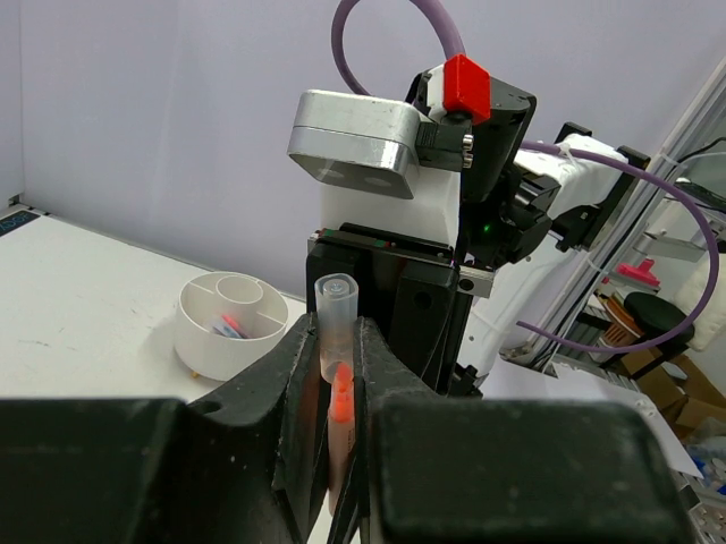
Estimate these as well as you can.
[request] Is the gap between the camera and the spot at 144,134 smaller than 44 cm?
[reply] nope
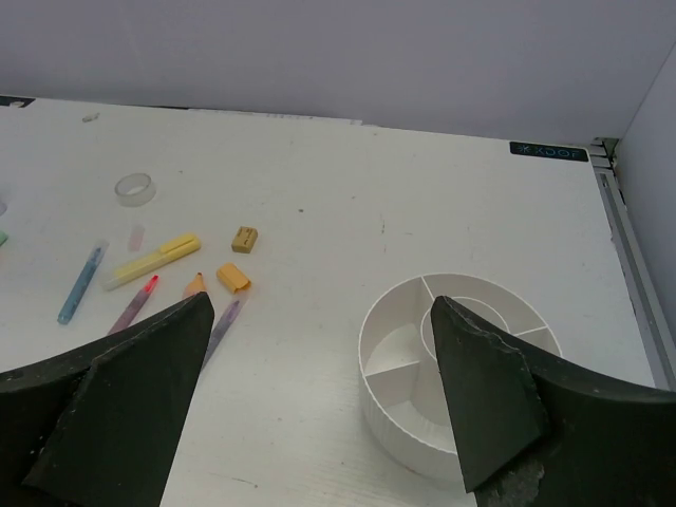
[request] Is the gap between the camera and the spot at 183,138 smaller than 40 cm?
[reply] nope
